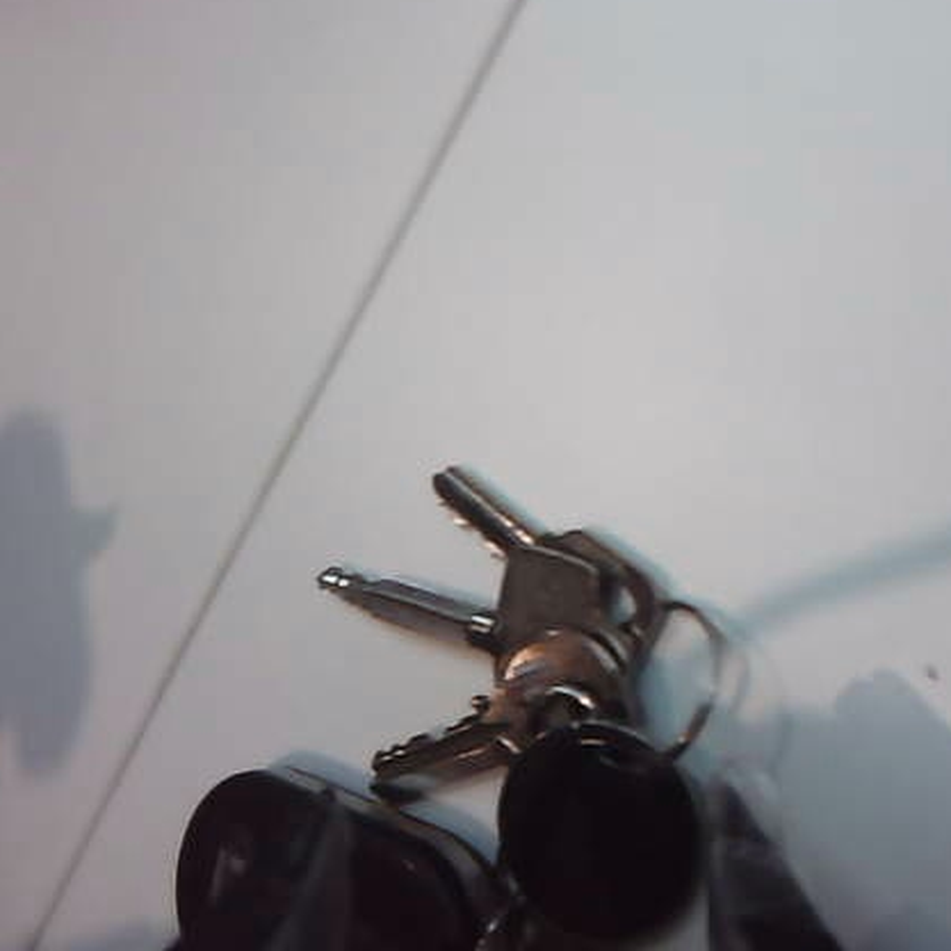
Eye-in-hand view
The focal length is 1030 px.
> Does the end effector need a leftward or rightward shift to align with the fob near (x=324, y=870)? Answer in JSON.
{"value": "left"}
